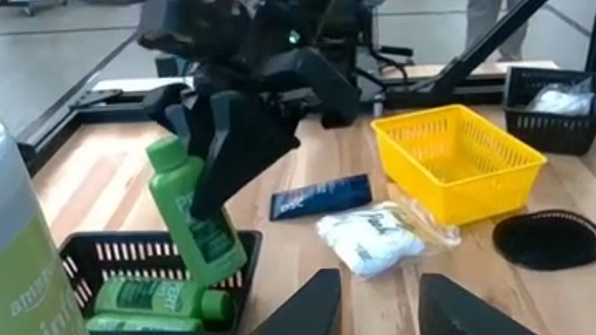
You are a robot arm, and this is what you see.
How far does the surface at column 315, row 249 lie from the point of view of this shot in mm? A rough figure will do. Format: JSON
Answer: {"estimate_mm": 508}
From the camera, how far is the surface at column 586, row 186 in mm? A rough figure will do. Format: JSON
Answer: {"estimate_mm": 575}
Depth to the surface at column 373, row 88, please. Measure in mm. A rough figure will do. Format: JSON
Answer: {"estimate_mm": 826}
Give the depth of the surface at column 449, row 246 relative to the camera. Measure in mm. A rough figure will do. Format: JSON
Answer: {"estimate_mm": 488}
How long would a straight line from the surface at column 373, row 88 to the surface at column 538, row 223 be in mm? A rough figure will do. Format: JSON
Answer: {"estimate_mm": 380}
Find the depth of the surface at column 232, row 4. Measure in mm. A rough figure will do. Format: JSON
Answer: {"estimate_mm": 359}
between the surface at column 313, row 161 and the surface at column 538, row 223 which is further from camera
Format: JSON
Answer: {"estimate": "surface at column 313, row 161"}
